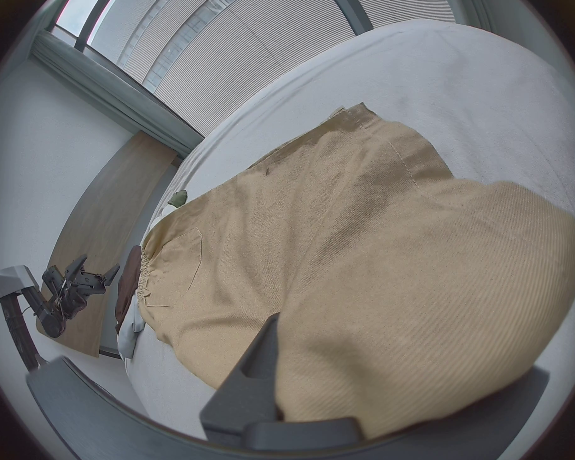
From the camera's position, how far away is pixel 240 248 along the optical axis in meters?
0.162

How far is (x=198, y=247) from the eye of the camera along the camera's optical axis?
0.237 meters

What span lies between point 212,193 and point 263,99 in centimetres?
49.6

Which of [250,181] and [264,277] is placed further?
[250,181]

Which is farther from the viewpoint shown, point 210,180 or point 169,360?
point 210,180

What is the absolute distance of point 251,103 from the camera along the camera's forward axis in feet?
2.103

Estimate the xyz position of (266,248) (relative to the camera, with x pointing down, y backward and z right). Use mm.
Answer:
(16, -145, -19)

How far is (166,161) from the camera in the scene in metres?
1.040

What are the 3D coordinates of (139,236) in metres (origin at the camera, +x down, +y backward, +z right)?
(0.040, -0.785, -0.907)

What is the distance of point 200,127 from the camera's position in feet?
3.503

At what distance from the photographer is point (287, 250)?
0.433 ft

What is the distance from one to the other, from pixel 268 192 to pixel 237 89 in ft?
3.853

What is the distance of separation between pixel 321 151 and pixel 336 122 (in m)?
0.044

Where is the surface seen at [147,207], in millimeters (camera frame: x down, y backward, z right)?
(-148, -873, -931)

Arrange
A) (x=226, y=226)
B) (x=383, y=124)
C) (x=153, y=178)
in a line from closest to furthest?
(x=383, y=124) < (x=226, y=226) < (x=153, y=178)

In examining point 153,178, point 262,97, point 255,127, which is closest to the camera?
point 255,127

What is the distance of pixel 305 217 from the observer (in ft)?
0.439

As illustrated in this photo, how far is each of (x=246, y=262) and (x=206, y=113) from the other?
1352mm

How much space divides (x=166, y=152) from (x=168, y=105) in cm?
37.9

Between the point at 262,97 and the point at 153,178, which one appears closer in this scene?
the point at 262,97

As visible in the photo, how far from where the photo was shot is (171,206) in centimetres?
42.5

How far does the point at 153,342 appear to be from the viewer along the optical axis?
9.00 inches

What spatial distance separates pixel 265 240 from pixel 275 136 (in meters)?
0.207
